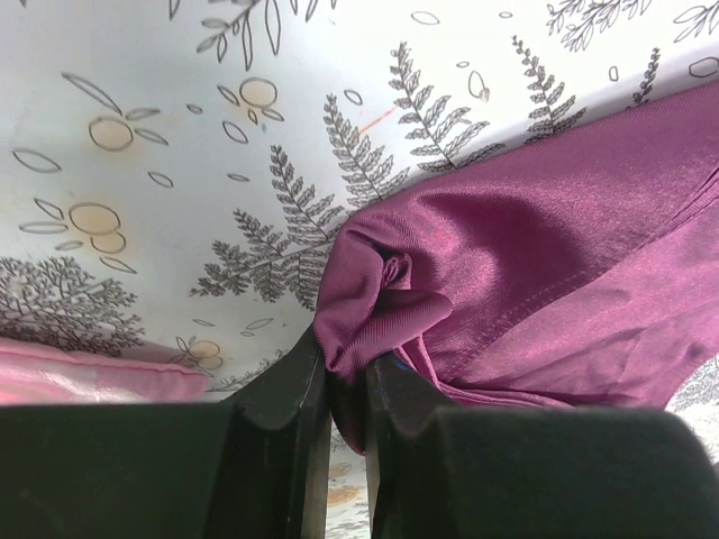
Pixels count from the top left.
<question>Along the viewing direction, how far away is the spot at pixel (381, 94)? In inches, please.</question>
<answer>4.2 in</answer>
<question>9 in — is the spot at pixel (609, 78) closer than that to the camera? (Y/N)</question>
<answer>Y</answer>
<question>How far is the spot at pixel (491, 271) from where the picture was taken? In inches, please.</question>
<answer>6.3 in</answer>
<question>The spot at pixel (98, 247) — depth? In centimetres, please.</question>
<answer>11.5 cm</answer>
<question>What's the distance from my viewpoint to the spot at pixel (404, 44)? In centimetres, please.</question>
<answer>9.9 cm</answer>
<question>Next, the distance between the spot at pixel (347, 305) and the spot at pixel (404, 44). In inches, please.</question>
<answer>2.7 in</answer>
